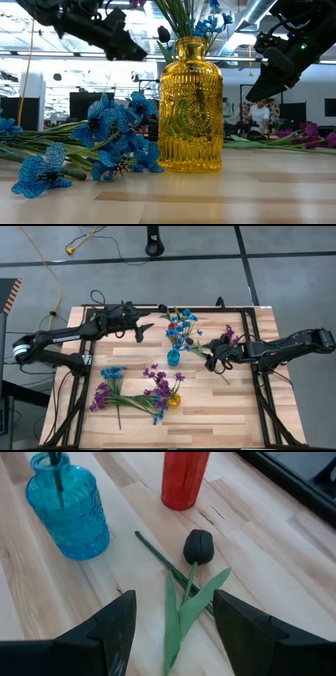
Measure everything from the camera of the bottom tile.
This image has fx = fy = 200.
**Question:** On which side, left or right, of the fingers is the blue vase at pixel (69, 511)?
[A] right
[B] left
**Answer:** B

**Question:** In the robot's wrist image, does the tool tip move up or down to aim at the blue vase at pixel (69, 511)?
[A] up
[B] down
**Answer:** A

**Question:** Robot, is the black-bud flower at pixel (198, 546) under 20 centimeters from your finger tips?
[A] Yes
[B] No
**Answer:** A

